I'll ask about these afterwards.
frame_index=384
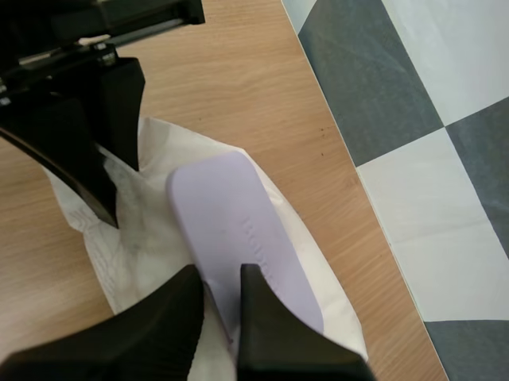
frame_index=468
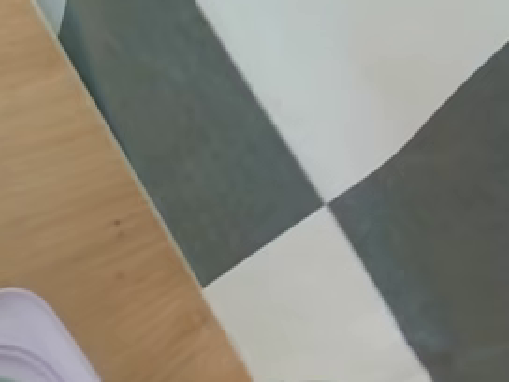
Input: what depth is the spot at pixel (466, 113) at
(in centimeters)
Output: Around 22.8 centimetres.
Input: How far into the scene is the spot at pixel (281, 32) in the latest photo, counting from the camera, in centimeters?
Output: The camera is 29.0 centimetres from the spot at pixel (281, 32) in the latest photo.
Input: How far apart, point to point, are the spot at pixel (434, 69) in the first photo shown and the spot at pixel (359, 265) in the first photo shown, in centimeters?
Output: Straight line: 16.8 centimetres.
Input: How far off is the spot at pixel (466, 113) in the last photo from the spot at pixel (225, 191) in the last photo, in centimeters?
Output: It comes to 13.3 centimetres.
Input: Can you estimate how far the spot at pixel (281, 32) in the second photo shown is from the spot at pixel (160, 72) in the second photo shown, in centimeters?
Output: 7.1 centimetres
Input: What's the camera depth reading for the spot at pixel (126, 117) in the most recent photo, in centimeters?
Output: Its depth is about 35.7 centimetres.
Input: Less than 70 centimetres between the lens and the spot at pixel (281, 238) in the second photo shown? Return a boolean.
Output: True
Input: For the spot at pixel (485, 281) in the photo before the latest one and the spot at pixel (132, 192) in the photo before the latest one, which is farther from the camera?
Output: That would be the spot at pixel (485, 281) in the photo before the latest one.
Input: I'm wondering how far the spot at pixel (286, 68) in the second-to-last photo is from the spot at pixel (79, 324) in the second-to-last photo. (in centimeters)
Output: They're about 26.2 centimetres apart.
